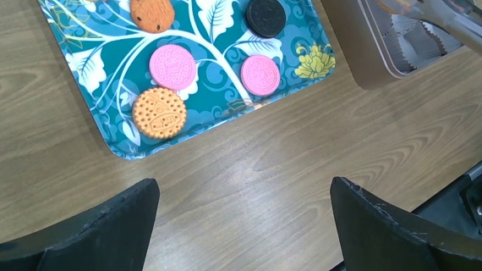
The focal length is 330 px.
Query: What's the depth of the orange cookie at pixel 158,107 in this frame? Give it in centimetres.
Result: 30
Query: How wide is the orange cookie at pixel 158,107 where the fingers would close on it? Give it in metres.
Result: 0.05
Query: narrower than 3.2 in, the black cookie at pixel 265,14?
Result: Yep.
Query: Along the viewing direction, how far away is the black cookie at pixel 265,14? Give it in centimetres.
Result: 35
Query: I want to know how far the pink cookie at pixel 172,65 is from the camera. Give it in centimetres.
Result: 32
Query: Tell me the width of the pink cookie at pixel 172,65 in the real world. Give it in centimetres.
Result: 4
